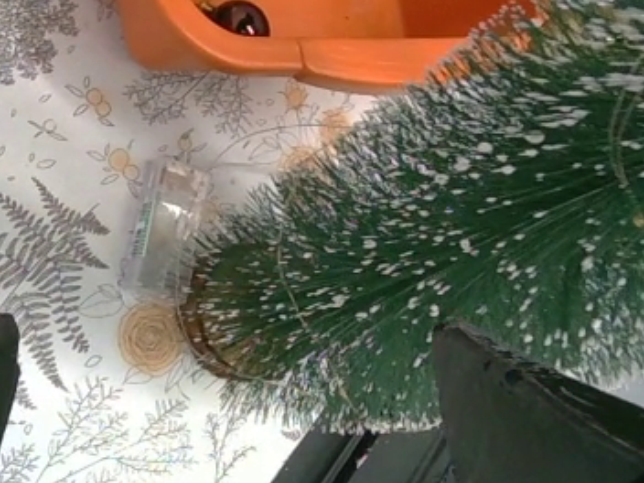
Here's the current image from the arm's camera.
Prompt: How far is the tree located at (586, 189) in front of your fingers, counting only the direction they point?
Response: 3.0 centimetres

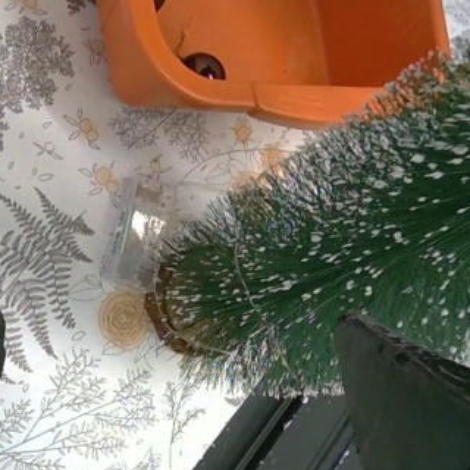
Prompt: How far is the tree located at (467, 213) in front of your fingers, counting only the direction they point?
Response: 3.4 centimetres

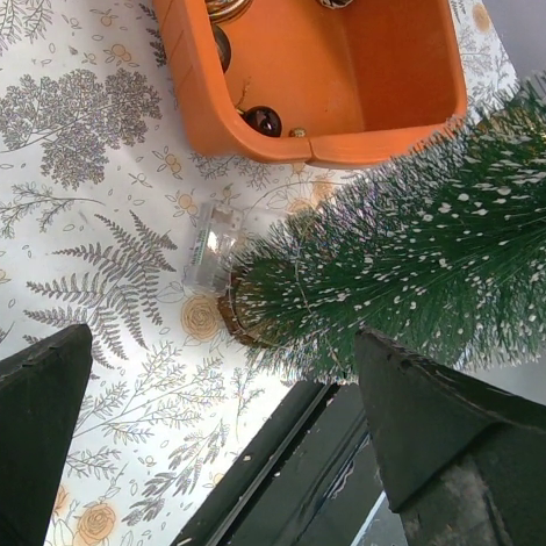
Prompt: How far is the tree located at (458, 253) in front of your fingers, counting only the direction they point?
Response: 3.1 centimetres

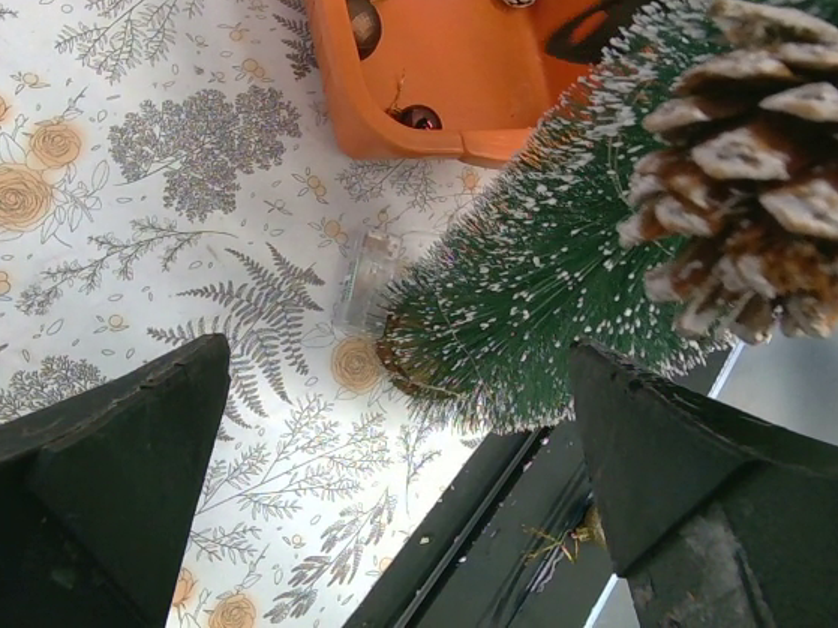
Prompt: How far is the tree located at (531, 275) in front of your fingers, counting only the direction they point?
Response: 4.9 centimetres

